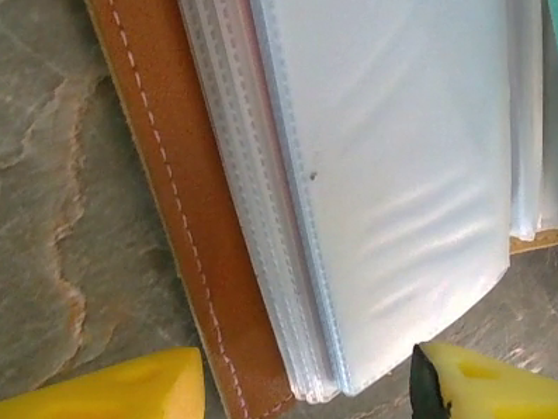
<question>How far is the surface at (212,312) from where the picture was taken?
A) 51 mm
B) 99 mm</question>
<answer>B) 99 mm</answer>
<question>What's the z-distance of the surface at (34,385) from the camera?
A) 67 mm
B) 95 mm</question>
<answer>B) 95 mm</answer>
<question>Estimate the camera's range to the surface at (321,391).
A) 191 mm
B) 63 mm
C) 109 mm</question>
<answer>C) 109 mm</answer>
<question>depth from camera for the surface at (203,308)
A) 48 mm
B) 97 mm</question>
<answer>B) 97 mm</answer>
